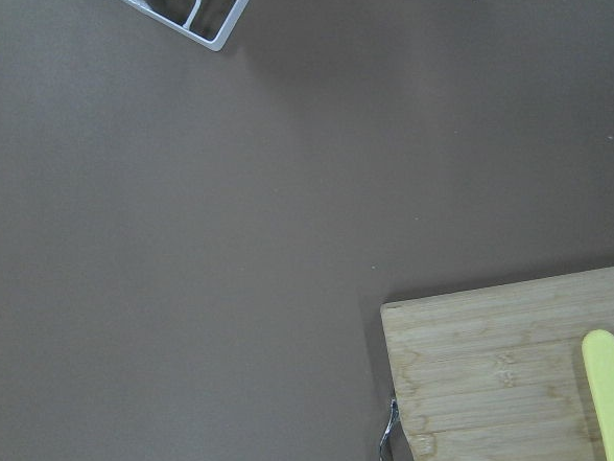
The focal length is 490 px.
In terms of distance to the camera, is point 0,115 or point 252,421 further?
point 0,115

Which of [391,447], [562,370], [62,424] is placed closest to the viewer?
[562,370]

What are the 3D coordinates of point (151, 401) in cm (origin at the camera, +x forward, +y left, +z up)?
(34.3, 11.0, -12.1)

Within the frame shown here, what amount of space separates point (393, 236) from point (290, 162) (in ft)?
0.29

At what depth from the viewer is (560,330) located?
12.04 inches

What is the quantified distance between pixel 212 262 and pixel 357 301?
10.5 cm

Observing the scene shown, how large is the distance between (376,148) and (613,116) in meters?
0.16

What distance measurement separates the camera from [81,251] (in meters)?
0.35

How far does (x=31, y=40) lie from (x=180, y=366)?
0.875 feet

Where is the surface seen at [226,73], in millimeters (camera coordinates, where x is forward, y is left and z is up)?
(348, 58, 112)

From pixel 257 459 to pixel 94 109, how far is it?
0.906ft

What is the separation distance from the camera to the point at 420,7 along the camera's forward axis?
338 mm

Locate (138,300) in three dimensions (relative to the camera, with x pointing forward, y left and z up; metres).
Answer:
(0.347, 0.121, -0.050)

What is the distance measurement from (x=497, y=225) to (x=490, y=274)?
33 mm

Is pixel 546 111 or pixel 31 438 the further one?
pixel 31 438

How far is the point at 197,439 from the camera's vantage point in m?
0.34

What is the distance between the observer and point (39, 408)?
1.149 ft

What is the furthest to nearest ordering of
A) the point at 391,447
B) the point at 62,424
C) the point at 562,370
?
the point at 62,424 > the point at 391,447 > the point at 562,370

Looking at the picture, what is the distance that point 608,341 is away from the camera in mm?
298

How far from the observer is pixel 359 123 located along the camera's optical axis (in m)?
0.34

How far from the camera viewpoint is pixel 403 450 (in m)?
0.32

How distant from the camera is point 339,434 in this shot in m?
0.33
